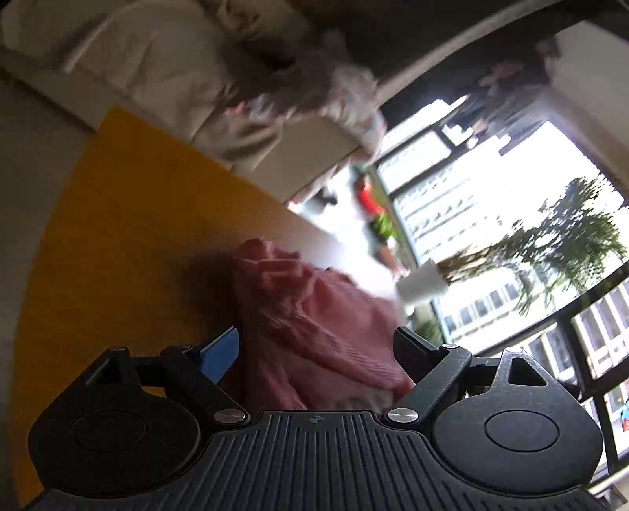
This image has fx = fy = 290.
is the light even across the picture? no, the windows are very bright and washed out while the room inside is a lot dimmer.
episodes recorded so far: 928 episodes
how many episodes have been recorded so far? 928 episodes have been recorded so far.
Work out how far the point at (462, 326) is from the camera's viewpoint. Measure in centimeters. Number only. 201.2
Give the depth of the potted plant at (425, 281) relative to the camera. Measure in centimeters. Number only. 197.2
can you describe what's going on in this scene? a black gripper is reaching toward a crumpled pink cloth on a wooden table. there's a beige covered seat off to one side, and a plant in a white pot near big windows with buildings outside.
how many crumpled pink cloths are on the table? just one
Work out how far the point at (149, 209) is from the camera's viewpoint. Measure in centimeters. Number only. 21.7
